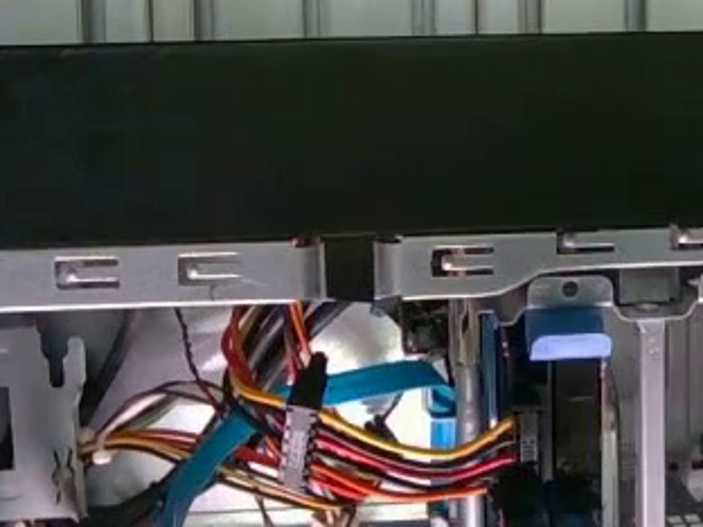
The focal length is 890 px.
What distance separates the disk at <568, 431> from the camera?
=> 18.7 cm.
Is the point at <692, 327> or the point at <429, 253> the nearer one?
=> The point at <429, 253>.
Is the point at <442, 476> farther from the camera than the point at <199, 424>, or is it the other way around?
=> The point at <199, 424>.
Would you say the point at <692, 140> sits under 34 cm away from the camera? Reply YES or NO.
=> YES.
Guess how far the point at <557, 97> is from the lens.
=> 15.6 cm.
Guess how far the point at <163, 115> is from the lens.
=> 16.2 cm.
